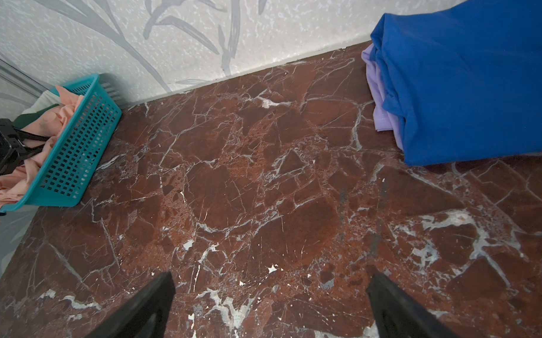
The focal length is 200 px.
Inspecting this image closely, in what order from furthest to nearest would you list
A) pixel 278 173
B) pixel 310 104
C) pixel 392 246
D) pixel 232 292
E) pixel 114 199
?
pixel 114 199 > pixel 310 104 > pixel 278 173 > pixel 232 292 > pixel 392 246

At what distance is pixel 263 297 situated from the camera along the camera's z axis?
0.272 metres

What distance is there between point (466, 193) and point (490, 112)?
0.094 metres

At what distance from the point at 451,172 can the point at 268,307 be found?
11.41 inches

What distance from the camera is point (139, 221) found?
40.2 centimetres

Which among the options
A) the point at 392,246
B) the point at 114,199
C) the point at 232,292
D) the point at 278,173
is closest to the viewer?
the point at 392,246

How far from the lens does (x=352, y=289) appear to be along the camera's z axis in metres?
0.244

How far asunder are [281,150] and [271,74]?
194 millimetres

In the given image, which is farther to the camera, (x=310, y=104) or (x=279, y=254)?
(x=310, y=104)

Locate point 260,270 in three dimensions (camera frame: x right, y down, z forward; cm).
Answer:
(-1.6, 13.7, 28.7)

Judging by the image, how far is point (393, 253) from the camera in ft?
0.804

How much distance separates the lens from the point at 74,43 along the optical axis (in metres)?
0.488

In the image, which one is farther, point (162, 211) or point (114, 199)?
point (114, 199)

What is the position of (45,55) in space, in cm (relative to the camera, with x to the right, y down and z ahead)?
(-59.3, -28.2, 51.8)

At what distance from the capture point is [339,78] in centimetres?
38.1

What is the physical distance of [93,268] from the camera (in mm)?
393

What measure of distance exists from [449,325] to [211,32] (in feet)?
1.932

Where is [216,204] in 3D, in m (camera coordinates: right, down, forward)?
(-0.099, 0.059, 0.358)

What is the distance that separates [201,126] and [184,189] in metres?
0.144

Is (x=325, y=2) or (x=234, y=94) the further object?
(x=234, y=94)

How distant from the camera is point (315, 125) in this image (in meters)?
0.357

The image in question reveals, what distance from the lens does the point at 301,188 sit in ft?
1.043

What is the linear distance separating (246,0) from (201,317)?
1.713 ft
